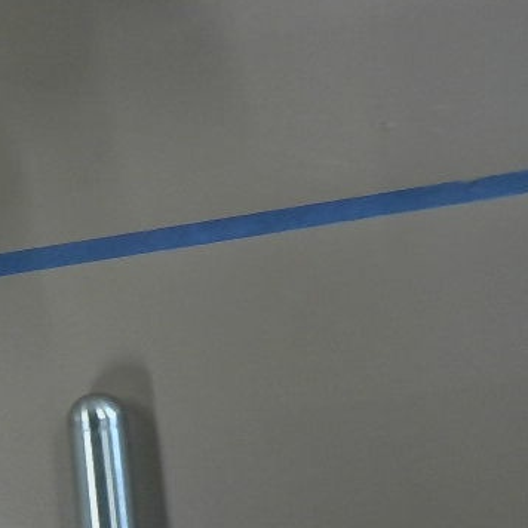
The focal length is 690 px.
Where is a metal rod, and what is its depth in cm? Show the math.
Pixel: (103, 481)
Edges: (79, 506), (131, 501)
Span in the image = √((131 − 79)² + (506 − 501)²) = 52 px
Real span ≈ 2.2 cm
Distance from the camera = focal length × real span / span in the image = 690 × 2.2 / 52 = 29.2 cm
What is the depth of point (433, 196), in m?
0.290
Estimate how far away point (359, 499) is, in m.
0.291
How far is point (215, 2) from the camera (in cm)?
29.6
